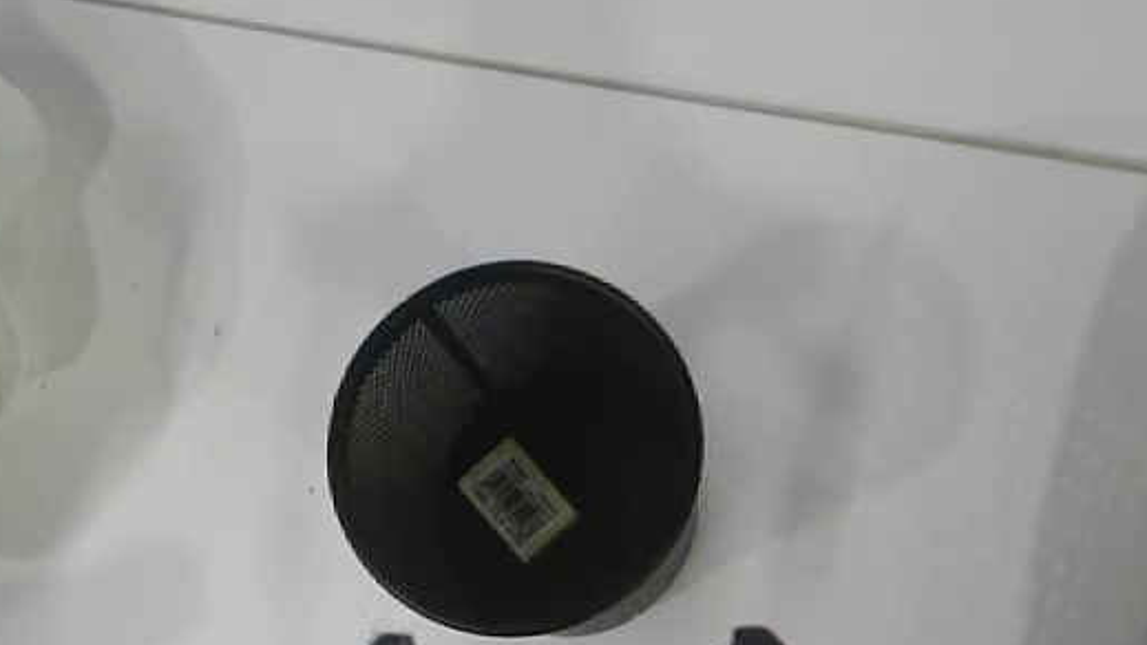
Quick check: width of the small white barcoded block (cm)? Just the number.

2.3

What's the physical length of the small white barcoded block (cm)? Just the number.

3.4

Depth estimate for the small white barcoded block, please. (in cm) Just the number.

32.7

